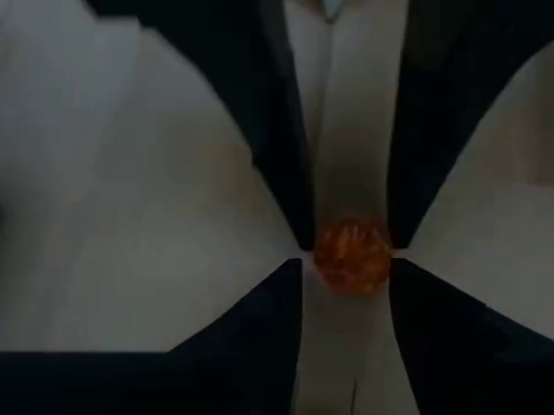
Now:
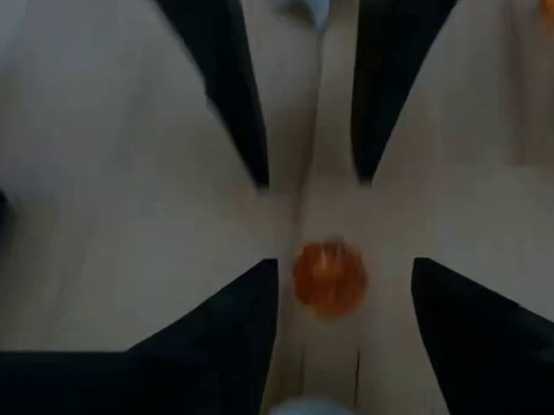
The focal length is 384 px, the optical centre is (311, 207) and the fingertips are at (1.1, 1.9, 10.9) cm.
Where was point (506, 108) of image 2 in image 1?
[534, 116]
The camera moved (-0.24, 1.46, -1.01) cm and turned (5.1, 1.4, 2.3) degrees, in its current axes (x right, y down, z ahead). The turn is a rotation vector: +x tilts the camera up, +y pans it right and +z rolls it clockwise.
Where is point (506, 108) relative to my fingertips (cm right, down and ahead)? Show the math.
Match in image 1: (534, 116)
Lens distortion: small
With the camera's turn undone = (534, 116) rotated by (-5.1, -1.4, -2.3) degrees = (515, 144)
Parallax in y = 144 - 108 = 36 px
Pixels from centre = 144 - 207 = -63 px
Depth = (focal length · move down - pixels from centre · move ahead) / parallax = (384 · 1.46 - (-63) · (-1.01)) / 36 = (560.64 - 63.63) / 36 = 497.01 / 36 = 13.8 cm
Right of the camera = (x - centre x) · depth / focal length = (506 - 311) · 13.8 / 384 = 7.0 cm
Down from the camera = (y - centre y) · depth / focal length = (108 - 207) · 13.8 / 384 = -3.6 cm
Offset = (right, down, depth) - fingertips = (7.0, -3.6, 13.8) - (1.1, 1.9, 10.9) = (5.9, -5.5, 2.9) cm
Between the fingers? no
